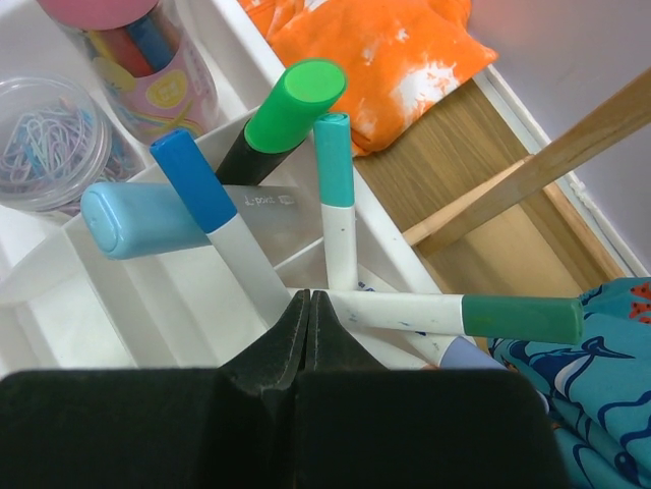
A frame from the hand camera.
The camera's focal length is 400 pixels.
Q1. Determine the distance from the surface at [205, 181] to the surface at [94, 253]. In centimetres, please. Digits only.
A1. 8.4

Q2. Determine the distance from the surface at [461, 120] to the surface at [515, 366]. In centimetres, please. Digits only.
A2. 35.8

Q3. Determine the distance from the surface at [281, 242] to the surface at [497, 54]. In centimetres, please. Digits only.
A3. 43.6

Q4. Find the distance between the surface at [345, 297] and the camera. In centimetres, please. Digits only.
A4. 14.7

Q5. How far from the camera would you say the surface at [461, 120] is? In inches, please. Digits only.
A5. 18.3

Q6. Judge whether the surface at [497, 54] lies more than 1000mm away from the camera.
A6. nope

